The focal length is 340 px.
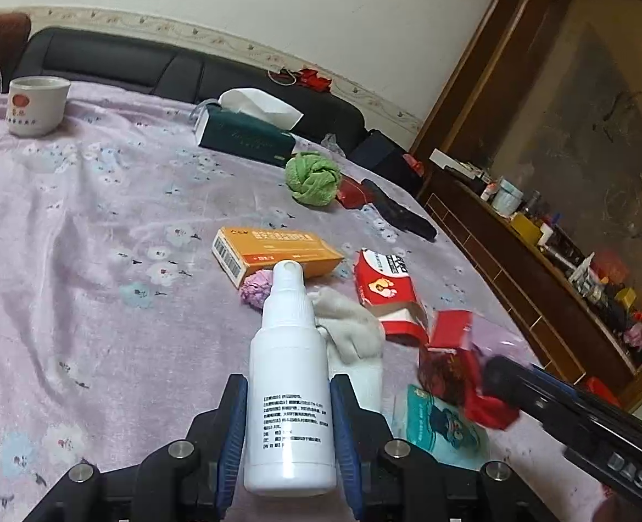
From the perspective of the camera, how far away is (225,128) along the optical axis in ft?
1.472

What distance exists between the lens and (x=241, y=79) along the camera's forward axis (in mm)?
1337

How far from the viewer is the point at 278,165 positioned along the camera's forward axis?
20.33 inches

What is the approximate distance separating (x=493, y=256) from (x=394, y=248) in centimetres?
66.0

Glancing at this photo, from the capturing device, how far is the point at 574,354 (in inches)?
25.62

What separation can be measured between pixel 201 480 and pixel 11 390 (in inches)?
4.48

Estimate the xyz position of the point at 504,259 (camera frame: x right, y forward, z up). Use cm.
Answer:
(55.6, 91.8, 1.9)

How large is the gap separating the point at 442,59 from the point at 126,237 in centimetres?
199.5

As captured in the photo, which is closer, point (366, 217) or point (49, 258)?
point (49, 258)

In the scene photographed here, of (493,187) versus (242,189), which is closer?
(242,189)

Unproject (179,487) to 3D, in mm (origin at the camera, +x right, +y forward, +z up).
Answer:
(-32, 59, -51)

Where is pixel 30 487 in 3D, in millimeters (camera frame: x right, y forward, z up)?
(-110, 69, -83)

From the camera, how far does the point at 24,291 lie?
13.6 centimetres

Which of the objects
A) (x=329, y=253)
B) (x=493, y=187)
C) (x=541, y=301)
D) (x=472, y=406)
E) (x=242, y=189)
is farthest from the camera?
(x=493, y=187)

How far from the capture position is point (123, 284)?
184 mm

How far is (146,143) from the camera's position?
1.242 ft

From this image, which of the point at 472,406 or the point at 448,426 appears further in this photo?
the point at 448,426

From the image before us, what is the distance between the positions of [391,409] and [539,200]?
1093mm

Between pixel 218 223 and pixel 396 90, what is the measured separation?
1.759 m

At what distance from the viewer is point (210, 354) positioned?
0.177 meters

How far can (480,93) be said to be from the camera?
4.121ft

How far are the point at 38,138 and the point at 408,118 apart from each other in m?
1.857

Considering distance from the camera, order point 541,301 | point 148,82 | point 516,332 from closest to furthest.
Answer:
point 516,332, point 541,301, point 148,82
